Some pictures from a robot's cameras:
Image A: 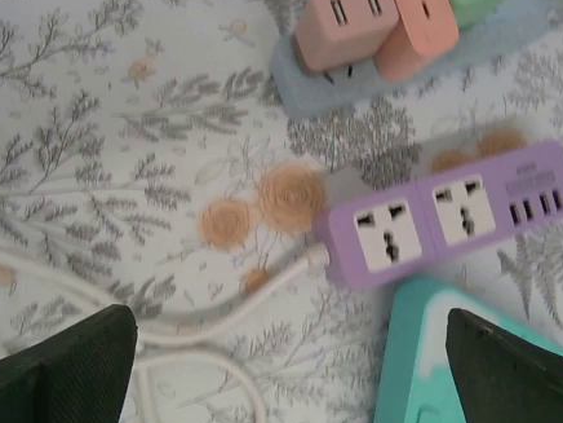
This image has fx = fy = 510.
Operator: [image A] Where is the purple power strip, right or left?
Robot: right
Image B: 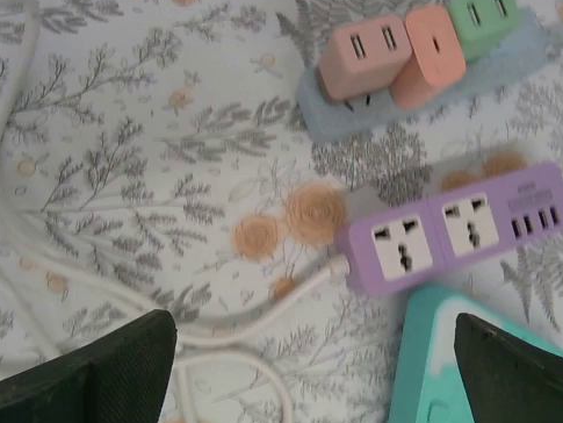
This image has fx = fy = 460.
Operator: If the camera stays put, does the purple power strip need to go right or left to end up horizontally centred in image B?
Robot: left
